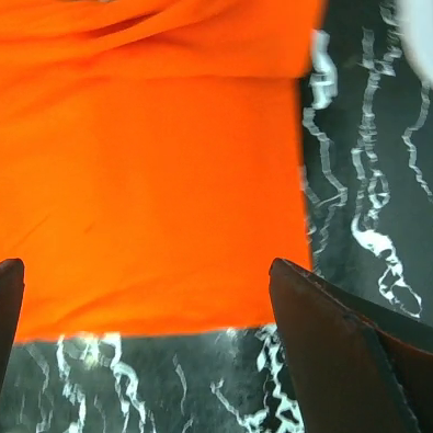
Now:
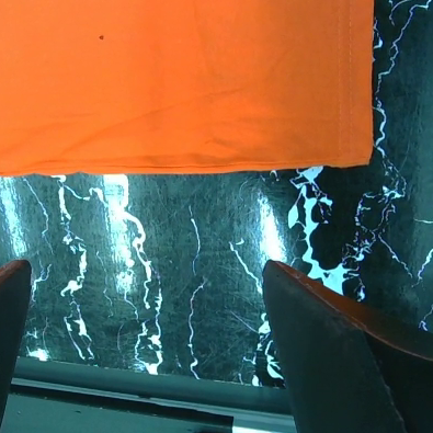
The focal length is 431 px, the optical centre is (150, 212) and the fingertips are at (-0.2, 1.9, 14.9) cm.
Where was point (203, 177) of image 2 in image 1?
[183, 336]
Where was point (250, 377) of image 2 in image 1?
out of view
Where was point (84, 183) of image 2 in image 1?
[81, 344]
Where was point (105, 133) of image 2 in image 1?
[96, 303]
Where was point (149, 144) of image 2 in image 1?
[135, 310]
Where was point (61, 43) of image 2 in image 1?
[51, 236]
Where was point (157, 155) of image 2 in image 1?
[142, 319]
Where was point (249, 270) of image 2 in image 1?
[229, 408]
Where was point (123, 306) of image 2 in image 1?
out of view
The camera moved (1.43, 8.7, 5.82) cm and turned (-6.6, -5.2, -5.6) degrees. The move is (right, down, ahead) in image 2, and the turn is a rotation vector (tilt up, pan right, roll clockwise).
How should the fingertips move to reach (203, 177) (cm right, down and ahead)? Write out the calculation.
Same point in image 1: (183, 336)
Lens distortion: small
Corrected for the turn = (183, 336) rotated by (6.6, 5.2, 5.6) degrees = (212, 289)
Parallax in y = 289 - 177 = 112 px
Pixels from centre = 289 - 212 = 77 px
Depth = (focal length × move down - pixels from centre × move ahead) / parallax = (431 × 8.7 - 77 × 5.82) / 112 = (3749.7 - 448.14) / 112 = 3301.56 / 112 = 29.5 cm
Right of the camera = (x - centre x) × depth / focal length = (203 - 150) × 29.5 / 431 = 3.6 cm
Down from the camera = (y - centre y) × depth / focal length = (177 - 212) × 29.5 / 431 = -2.4 cm
Offset = (right, down, depth) - fingertips = (3.6, -2.4, 29.5) - (-0.2, 1.9, 14.9) = (3.8, -4.3, 14.6) cm
Between the fingers? no
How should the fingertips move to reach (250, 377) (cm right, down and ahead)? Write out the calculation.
Same point in image 1: out of view, so can't triangulate
Depth by eye ≈ 33.6 cm
Right of the camera = (x - centre x) × depth / focal length = (250 - 150) × 33.6 / 431 = 7.8 cm
Down from the camera = (y - centre y) × depth / focal length = (377 - 212) × 33.6 / 431 = 12.9 cm
Offset = (right, down, depth) - fingertips = (7.8, 12.9, 33.6) - (-0.2, 1.9, 14.9) = (8.0, 11.0, 18.7) cm
Between the fingers? no
